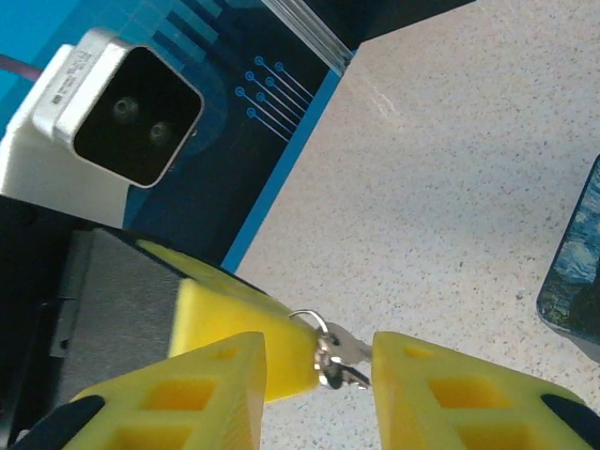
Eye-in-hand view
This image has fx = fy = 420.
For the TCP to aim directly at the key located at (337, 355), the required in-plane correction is 0.005 m to the right and 0.014 m down.
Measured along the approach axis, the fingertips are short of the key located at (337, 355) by 0.012 m.
